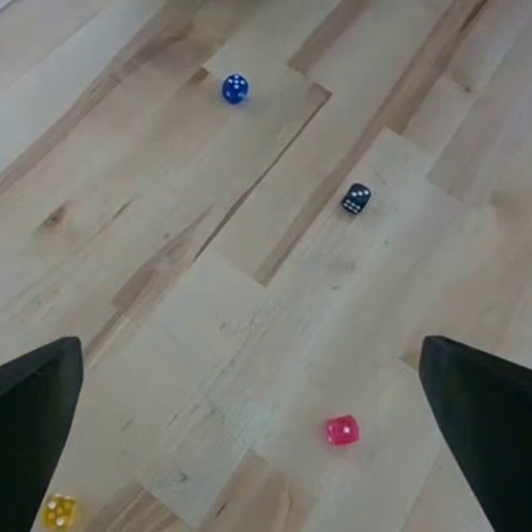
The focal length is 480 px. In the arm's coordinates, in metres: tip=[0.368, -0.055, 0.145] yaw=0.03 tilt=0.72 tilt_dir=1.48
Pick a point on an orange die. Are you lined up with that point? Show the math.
Orange die: pixel (61, 504)
Where the gripper would land if it went straight down: (199, 412)
Gap right in the image ≈ -0.068 m
Gap up in the image ≈ -0.045 m
Image right, in the arm's axes = (cos(yaw), sin(yaw)) = (cos(0.03), sin(0.03)) = (1.000, 0.030)
Image up, in the arm's axes = (-sin(yaw), cos(yaw)) = (-0.030, 1.000)
Move = gap right * image right + gap up * image up = -0.068 * (1.000, 0.030) + (-0.045) * (-0.030, 1.000) = (-0.067, -0.047) m
Target = tip + move = (0.368, -0.055) + (-0.067, -0.047) = (0.301, -0.102) m
Distance to move = sqrt((-0.067)^2 + (-0.047)^2) = 0.082 m
Lined up (within 0.02 m)? 0.082 >= 0.02, so no
